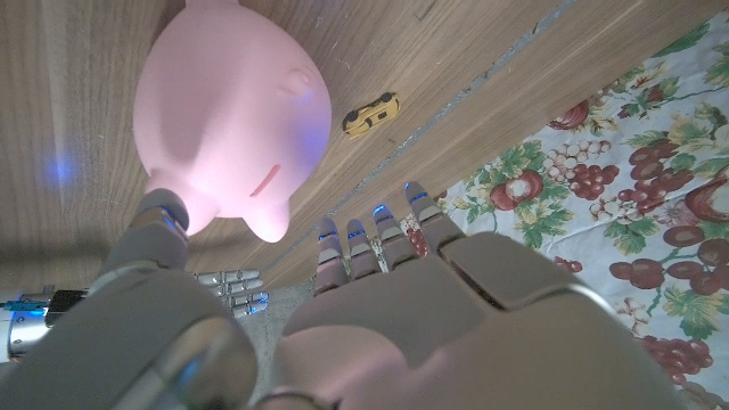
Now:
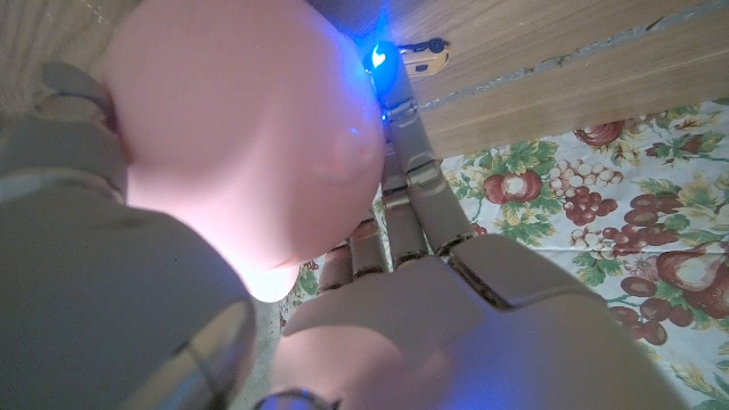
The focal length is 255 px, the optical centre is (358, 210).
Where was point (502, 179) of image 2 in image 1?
[505, 186]
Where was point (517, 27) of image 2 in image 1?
[437, 66]
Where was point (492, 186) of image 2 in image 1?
[498, 195]
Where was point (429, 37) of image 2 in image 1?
[380, 94]
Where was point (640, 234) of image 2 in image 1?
[655, 185]
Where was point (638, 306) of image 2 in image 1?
[695, 256]
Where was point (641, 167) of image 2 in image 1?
[622, 129]
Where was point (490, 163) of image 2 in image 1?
[488, 177]
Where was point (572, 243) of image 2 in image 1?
[595, 218]
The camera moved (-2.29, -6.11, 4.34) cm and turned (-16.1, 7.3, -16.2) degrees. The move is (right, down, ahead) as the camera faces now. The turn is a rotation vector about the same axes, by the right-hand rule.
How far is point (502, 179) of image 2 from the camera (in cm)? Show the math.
In image 1: (505, 186)
Lens distortion: small
Corrected for the turn = (505, 186) rotated by (16.1, -7.3, 16.2) degrees = (481, 153)
Shift in y = 153 - 179 = -26 px
Pixels from centre = 153 - 210 = -57 px
Depth = (focal length * move down - pixels from centre * move ahead) / shift = (255 * (-6.11) - (-57) * 4.34) / (-26) = (-1558.05 - (-247.38)) / (-26) = -1310.67 / (-26) = 50.4 cm
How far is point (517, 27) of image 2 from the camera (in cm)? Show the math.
In image 1: (437, 66)
Lens distortion: small, but non-square pixels can throw off triangulation
Depth by eye: about 20.0 cm
